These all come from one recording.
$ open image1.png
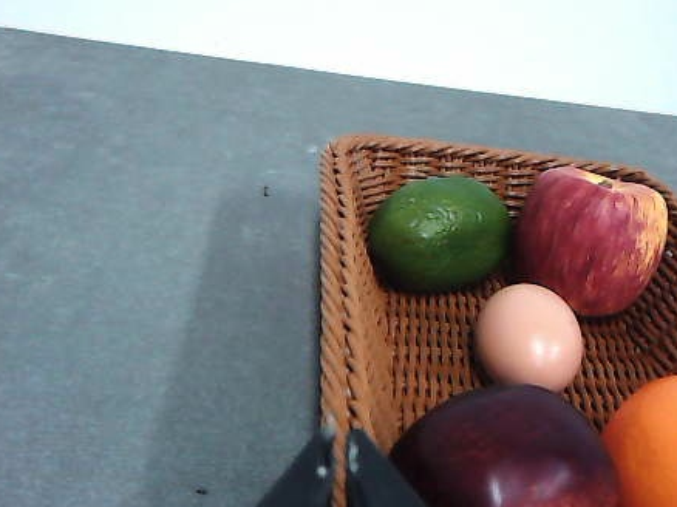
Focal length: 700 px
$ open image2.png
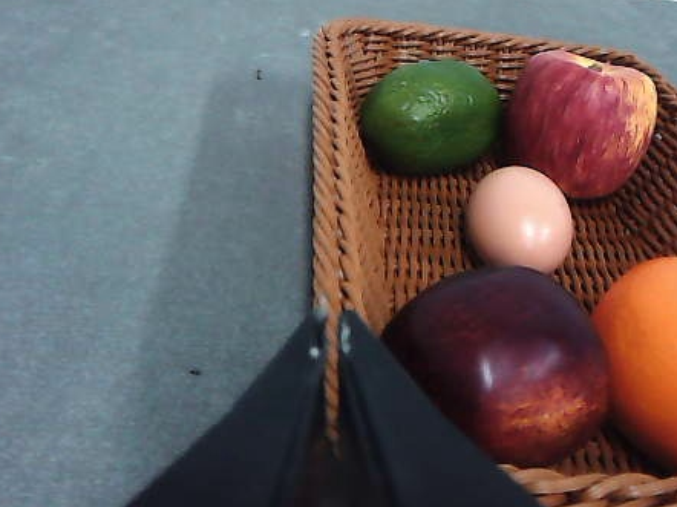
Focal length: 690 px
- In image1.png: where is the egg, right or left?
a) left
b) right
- b
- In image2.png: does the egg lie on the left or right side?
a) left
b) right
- b
